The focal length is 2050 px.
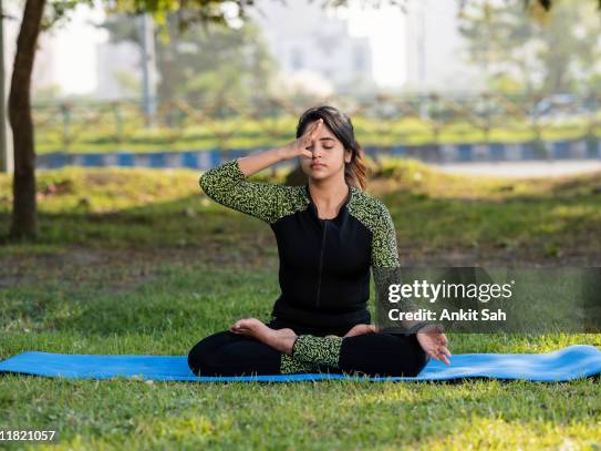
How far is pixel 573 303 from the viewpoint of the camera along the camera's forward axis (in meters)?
9.94

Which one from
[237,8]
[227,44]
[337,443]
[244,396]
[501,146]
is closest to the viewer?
[337,443]

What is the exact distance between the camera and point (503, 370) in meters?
7.04

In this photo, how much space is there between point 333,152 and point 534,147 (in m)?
29.0

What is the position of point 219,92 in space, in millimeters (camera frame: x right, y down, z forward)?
(-2622, -4310, 66439)

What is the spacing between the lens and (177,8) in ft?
61.3

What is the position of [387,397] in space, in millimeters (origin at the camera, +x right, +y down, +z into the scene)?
(271, 532, 6348)

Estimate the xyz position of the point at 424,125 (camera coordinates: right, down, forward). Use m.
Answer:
(2.27, -1.83, 37.49)

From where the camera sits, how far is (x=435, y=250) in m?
15.1

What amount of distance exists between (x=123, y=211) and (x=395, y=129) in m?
18.5

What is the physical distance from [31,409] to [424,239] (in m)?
10.1

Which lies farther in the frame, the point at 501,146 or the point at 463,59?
the point at 463,59

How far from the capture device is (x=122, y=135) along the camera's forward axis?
1341 inches

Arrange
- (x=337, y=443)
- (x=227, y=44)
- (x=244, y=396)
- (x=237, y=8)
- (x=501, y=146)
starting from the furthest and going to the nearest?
(x=227, y=44) > (x=501, y=146) > (x=237, y=8) > (x=244, y=396) > (x=337, y=443)

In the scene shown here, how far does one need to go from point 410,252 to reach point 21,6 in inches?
304

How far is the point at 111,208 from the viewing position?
19265mm

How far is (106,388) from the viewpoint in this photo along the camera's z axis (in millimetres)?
6645

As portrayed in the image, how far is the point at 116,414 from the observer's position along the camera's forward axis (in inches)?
233

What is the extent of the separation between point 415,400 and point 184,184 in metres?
15.5

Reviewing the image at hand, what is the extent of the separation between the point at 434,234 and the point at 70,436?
11081mm

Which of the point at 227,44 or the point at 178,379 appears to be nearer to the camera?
the point at 178,379

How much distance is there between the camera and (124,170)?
21.7 meters

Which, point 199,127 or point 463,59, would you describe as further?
point 463,59
